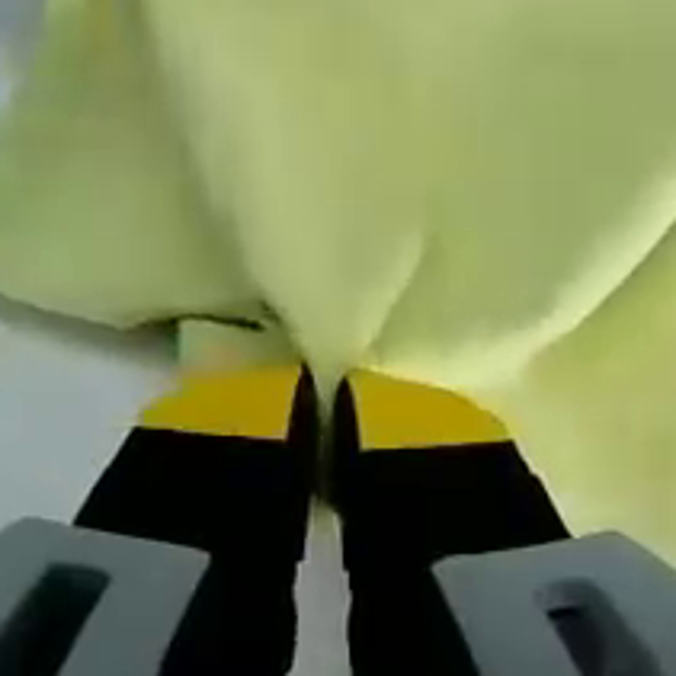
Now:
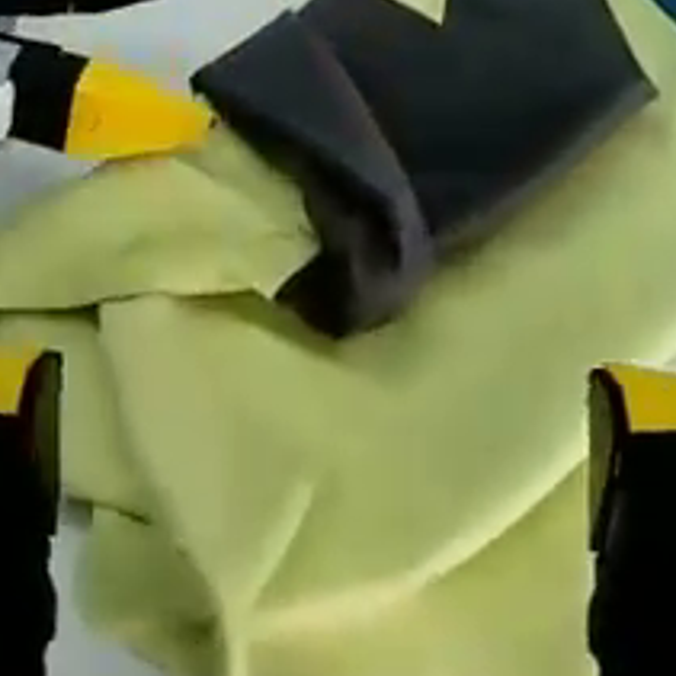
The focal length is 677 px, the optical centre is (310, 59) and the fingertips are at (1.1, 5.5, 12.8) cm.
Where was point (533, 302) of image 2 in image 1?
[609, 61]
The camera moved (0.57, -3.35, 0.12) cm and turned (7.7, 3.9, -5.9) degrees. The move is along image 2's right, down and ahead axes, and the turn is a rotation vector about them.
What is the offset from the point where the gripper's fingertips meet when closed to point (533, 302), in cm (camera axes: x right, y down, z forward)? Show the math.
Same point in image 1: (609, 61)
Lens distortion: too large to triangulate
Depth ≈ 17.2 cm
Right of the camera ≈ 6.2 cm
Down from the camera ≈ 6.7 cm
Offset = (right, down, depth) - fingertips = (6.2, 6.7, 17.2) - (1.1, 5.5, 12.8) = (5.1, 1.2, 4.4) cm
Would closing now pinch that exact spot? no
